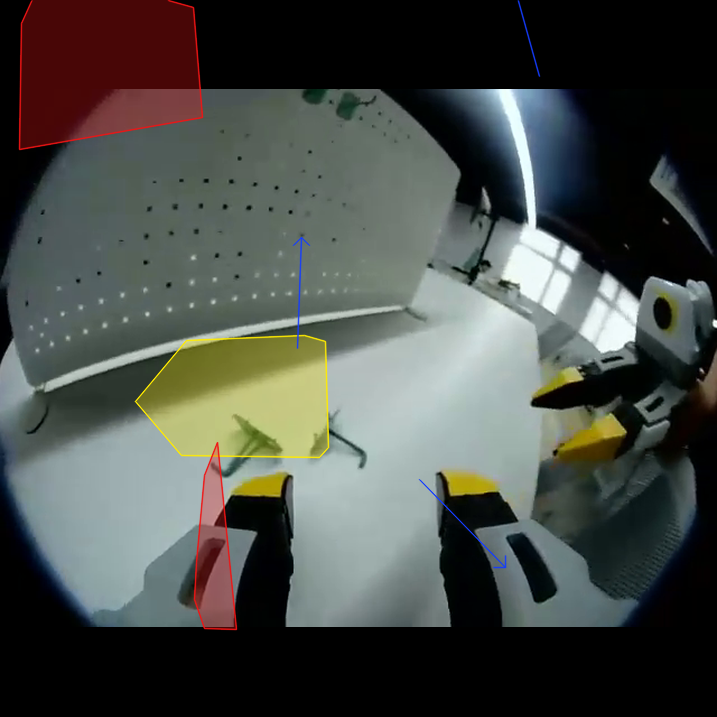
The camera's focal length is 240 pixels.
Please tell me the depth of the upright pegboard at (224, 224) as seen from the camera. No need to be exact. approximately 17 cm
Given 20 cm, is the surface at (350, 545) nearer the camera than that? yes
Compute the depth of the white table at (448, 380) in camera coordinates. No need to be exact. approximately 32 cm
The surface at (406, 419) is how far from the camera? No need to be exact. approximately 23 cm
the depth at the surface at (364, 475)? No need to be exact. approximately 17 cm
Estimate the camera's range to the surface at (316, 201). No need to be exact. approximately 23 cm
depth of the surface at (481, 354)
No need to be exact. approximately 46 cm
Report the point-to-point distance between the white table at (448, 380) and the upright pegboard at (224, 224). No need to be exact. approximately 34 cm
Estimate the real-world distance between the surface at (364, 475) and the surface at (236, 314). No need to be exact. approximately 22 cm
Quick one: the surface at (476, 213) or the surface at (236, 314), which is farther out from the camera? the surface at (476, 213)
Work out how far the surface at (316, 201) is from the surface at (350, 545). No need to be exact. approximately 33 cm
